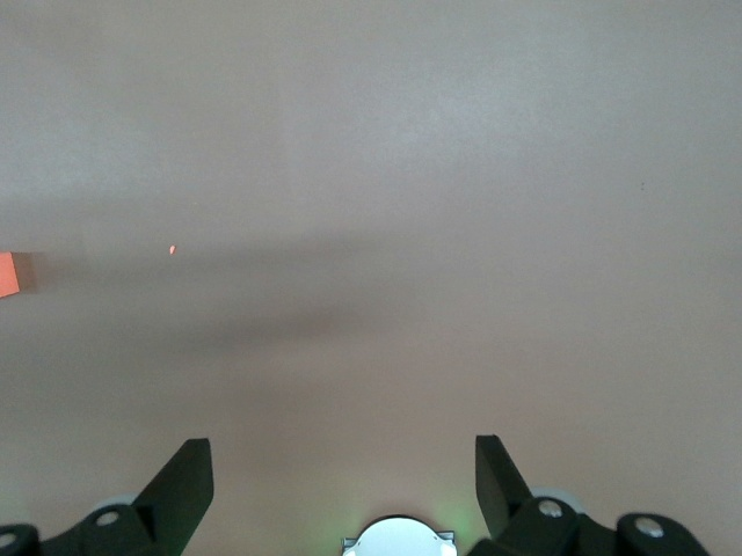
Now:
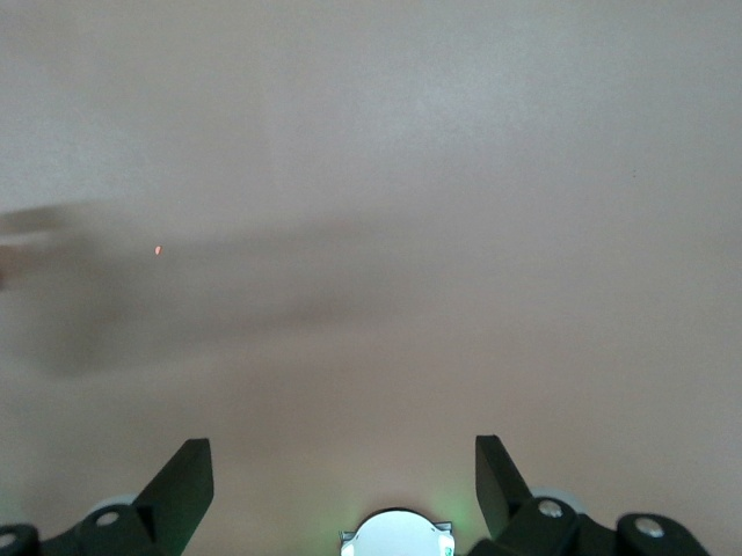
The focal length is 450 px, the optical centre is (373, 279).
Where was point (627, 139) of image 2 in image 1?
[636, 153]
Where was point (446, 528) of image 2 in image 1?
[449, 537]
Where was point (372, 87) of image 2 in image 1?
[388, 96]
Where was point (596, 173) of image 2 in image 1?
[605, 185]
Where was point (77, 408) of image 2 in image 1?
[84, 404]
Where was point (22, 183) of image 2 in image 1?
[43, 181]
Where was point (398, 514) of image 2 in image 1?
[400, 522]
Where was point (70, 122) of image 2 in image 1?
[92, 122]
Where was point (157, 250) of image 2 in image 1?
[171, 250]
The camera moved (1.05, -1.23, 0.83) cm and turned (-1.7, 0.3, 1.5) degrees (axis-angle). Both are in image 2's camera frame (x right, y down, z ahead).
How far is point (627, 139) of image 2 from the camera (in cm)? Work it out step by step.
Same point in image 1: (636, 153)
Lens distortion: small
Without the rotation = (636, 153) rotated by (1.7, -0.3, -1.5) degrees = (632, 132)
Shift in y = 132 − 139 = -7 px, too small to triangulate
Estimated depth ≈ 57.0 cm
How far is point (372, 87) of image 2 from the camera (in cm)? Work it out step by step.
Same point in image 1: (388, 96)
Lens distortion: small
Without the rotation = (388, 96) rotated by (1.7, -0.3, -1.5) degrees = (381, 80)
Shift in x = 381 − 372 = 9 px, too small to triangulate
Estimated depth ≈ 56.0 cm
